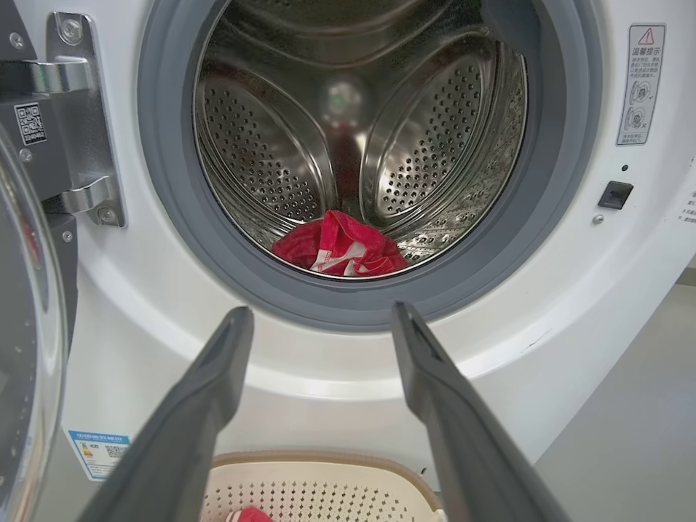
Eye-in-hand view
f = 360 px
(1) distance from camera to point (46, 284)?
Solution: The camera is 108 mm from point (46, 284).
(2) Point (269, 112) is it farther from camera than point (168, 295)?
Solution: Yep
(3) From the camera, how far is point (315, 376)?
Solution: Roughly 365 mm from the viewpoint.
